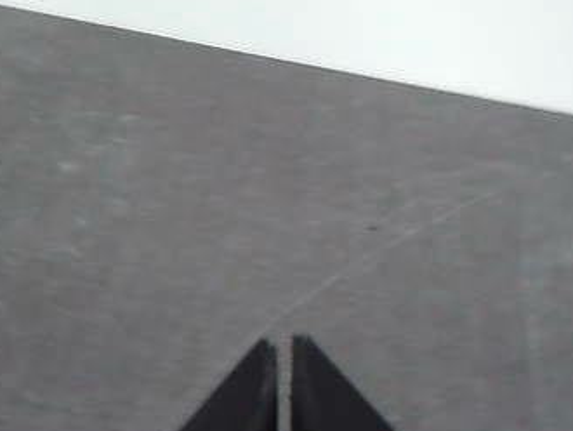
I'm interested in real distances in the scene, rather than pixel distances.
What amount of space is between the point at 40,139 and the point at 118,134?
0.167 feet

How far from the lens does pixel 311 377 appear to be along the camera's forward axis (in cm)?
10.7

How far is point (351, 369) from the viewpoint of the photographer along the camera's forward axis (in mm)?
357

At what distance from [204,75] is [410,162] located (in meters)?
0.191

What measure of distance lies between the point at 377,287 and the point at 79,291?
154 mm

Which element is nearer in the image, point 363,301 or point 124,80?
point 363,301

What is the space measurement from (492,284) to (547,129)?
29.3 cm

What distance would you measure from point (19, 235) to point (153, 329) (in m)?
0.096

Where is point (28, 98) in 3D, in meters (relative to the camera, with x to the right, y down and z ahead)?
(-0.179, -0.082, 0.540)

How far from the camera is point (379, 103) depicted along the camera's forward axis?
26.19 inches

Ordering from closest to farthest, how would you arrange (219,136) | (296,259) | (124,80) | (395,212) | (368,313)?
(368,313) < (296,259) < (395,212) < (219,136) < (124,80)

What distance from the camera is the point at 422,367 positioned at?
14.47 inches

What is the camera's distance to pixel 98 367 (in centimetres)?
32.7

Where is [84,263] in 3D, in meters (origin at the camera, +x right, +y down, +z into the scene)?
(-0.100, 0.024, 0.388)

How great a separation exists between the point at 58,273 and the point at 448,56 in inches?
17.79

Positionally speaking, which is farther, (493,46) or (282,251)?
(493,46)

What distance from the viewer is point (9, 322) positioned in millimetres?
341

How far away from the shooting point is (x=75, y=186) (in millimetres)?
449

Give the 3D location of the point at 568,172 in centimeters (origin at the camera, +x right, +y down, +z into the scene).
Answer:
(21.8, -3.3, 60.7)

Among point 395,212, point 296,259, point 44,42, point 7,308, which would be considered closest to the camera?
point 7,308

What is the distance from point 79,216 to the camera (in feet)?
1.391

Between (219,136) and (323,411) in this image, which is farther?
(219,136)

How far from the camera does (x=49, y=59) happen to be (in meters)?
0.608
